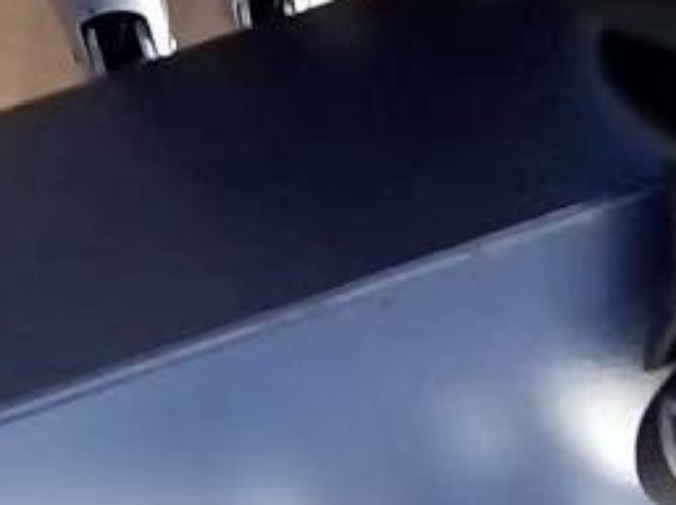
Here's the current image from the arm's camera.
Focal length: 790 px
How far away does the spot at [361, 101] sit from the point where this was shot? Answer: About 101 millimeters.
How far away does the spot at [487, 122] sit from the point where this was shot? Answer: About 92 millimeters.
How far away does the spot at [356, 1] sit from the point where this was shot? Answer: About 115 millimeters.
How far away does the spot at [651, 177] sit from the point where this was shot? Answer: About 81 millimeters.
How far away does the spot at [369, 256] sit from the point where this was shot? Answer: About 86 millimeters.
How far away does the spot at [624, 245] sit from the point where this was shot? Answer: About 84 millimeters.
